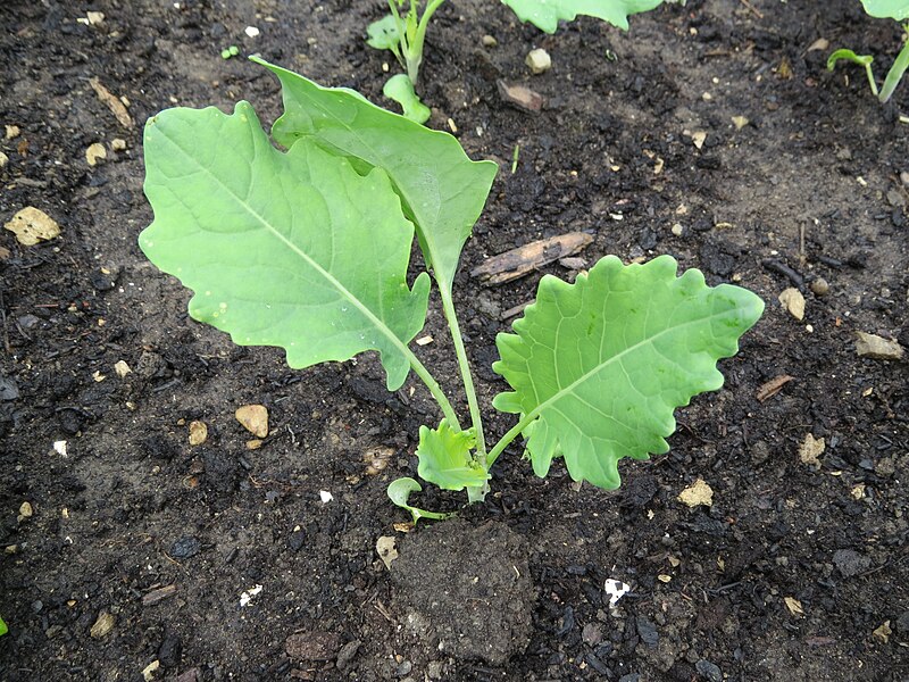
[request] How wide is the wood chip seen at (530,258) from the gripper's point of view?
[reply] About 0.8 cm across.
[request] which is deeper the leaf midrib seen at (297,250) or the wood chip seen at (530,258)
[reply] The wood chip is further away.
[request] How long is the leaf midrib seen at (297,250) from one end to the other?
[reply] That's around 8.6 cm.
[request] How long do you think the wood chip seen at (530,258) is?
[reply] Somewhere around 4.0 cm.
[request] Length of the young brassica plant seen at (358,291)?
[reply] 14.2 cm.
